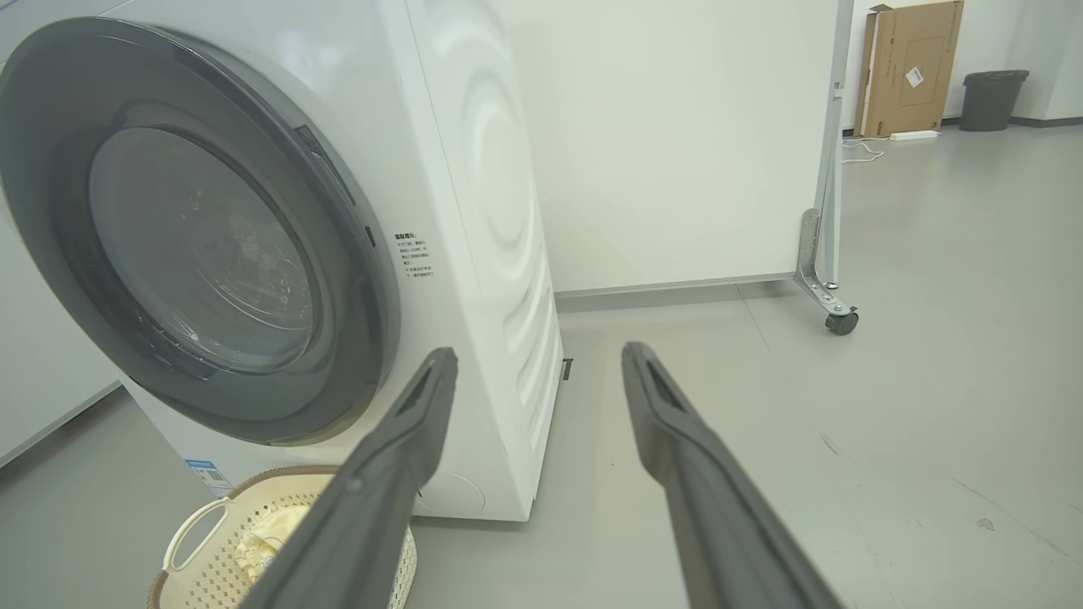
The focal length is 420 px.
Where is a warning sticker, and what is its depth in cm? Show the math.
Position in the image: (415, 255)
Edge pixels: (409, 232), (418, 277)
Apparent size = √((418 − 409)² + (277 − 232)²) = 46 px
True size ≈ 4.5 cm
Distance from the camera = focal length × true size / apparent size = 420 × 4.5 / 46 = 41.1 cm
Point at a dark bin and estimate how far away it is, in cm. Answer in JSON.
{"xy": [994, 87], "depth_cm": 227.5}
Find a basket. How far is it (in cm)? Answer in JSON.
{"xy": [200, 584], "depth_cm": 51.9}
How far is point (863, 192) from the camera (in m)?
1.655
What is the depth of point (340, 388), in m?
0.465
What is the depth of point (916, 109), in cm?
256.2
